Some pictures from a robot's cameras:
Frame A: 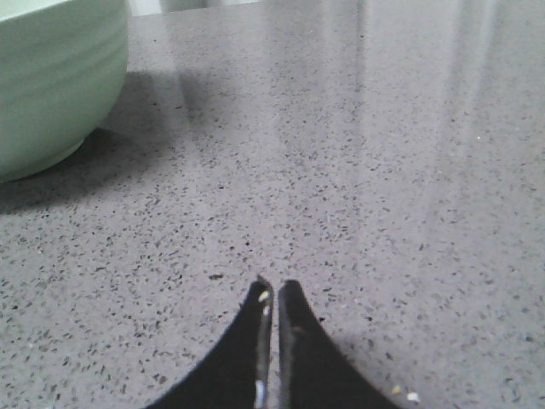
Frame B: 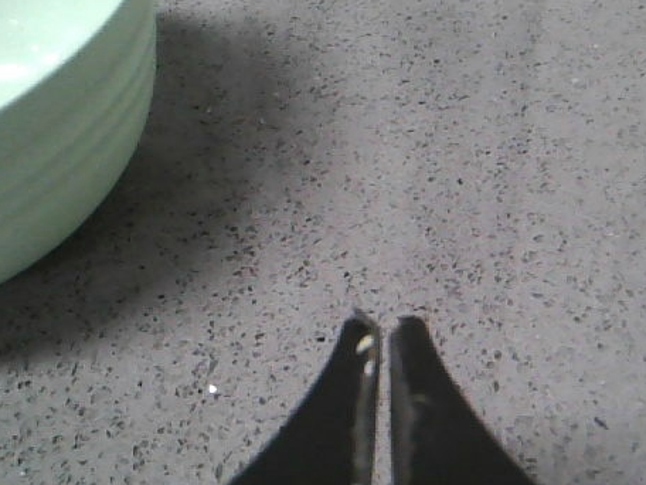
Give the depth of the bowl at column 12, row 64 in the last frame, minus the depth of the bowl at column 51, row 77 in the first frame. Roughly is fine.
108 mm
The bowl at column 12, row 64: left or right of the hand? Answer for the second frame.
left
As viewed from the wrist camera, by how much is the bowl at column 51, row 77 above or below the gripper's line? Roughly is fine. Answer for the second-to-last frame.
up by 53 mm
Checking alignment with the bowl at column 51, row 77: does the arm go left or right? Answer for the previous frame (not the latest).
left
